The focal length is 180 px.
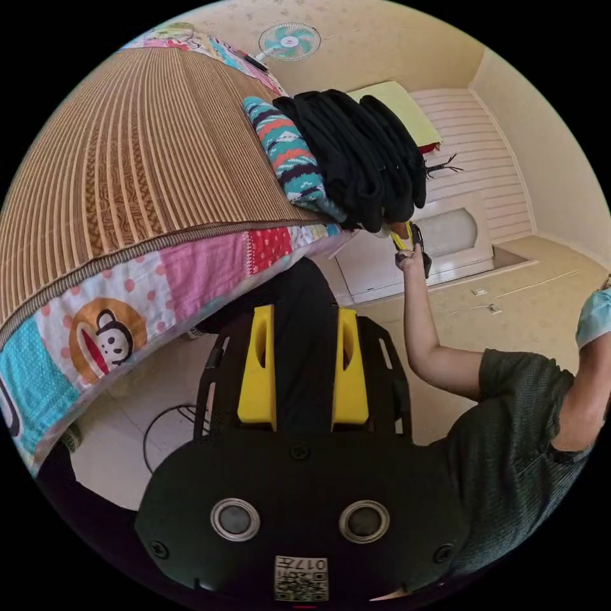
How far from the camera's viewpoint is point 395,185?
0.37 metres
